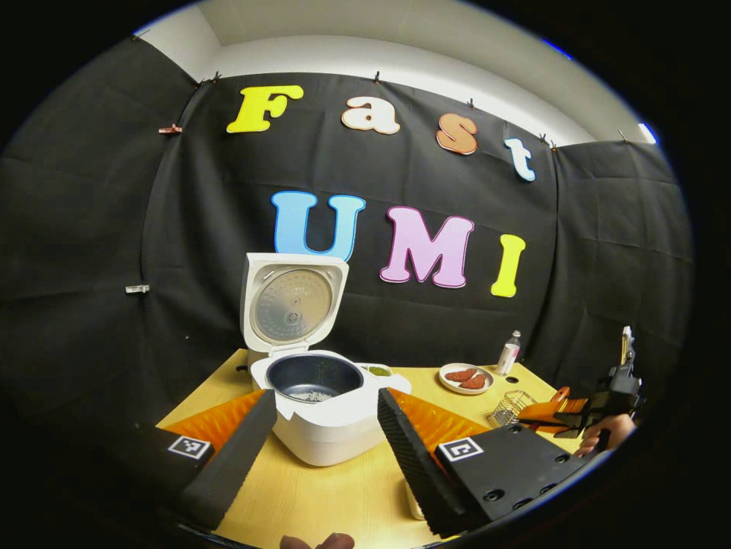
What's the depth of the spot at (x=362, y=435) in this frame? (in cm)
About 31 centimetres.

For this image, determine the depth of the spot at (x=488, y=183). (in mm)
About 887 millimetres.

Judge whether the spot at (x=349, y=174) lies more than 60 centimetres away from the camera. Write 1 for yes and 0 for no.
1

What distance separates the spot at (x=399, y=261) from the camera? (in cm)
About 86 centimetres.

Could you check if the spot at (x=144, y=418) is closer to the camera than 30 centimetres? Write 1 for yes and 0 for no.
0

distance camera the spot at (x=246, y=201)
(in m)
About 0.74 metres.

